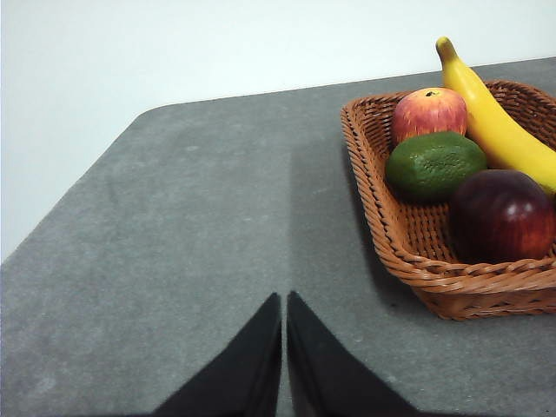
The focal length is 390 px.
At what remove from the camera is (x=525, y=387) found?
0.208 m

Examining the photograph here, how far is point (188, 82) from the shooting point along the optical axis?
0.699m

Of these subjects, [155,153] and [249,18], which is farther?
[249,18]

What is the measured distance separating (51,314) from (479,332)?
0.298m

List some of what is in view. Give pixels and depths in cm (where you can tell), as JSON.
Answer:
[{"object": "wicker basket", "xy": [408, 251]}, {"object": "plum", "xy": [502, 215], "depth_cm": 23.6}, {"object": "banana", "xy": [495, 122], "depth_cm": 35.5}, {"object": "red apple", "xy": [428, 112], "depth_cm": 35.4}, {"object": "green fruit", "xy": [433, 165], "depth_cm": 31.0}]

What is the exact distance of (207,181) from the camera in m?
0.448

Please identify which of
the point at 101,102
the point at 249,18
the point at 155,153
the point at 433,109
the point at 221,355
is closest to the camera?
the point at 221,355

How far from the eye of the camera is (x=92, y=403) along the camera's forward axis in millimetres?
231

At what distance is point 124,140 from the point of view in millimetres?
609

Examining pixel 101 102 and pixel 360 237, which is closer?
pixel 360 237

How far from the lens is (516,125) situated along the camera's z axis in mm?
351

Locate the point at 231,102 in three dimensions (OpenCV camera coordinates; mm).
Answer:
(-93, -187, 696)

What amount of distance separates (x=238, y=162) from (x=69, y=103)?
1.407 ft

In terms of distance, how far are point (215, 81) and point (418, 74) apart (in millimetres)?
356

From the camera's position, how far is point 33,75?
68.9 centimetres

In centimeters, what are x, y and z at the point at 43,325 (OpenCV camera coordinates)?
(-17.6, 8.5, 28.9)

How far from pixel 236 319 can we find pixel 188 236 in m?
0.117

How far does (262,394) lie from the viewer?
3.40 inches
